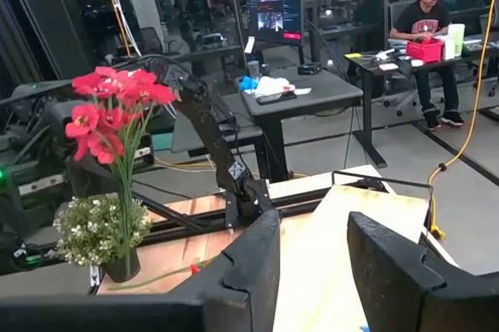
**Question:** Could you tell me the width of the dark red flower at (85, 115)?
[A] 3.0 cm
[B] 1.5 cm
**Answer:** A

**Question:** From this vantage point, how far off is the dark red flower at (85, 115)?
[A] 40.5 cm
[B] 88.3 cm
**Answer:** A

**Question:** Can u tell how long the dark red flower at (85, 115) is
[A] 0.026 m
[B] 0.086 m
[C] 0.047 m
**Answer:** C

